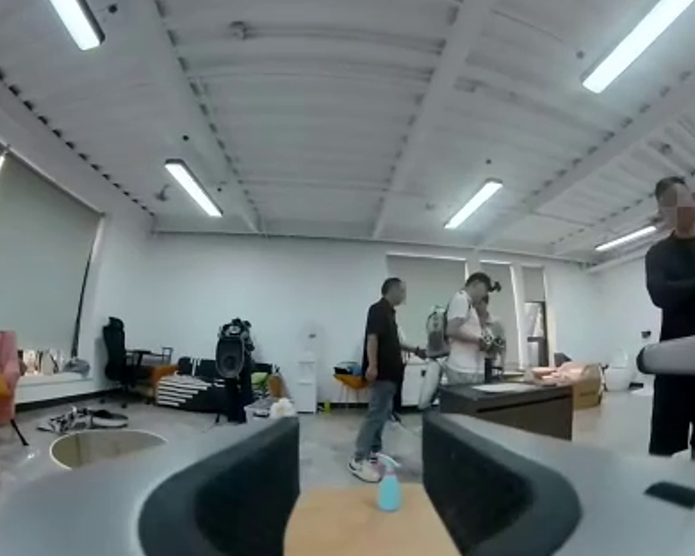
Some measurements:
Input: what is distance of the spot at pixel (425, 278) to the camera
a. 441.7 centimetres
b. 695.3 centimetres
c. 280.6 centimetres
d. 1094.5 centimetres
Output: a.
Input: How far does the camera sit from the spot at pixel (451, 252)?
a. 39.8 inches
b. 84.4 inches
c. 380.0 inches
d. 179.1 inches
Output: d.
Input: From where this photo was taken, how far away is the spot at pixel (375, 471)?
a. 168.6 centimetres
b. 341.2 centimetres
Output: a.
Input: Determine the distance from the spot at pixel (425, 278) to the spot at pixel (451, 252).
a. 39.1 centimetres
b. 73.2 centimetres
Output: b.
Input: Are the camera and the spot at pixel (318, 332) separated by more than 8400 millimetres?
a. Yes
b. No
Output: b.
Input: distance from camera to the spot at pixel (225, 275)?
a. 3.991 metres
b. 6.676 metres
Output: a.
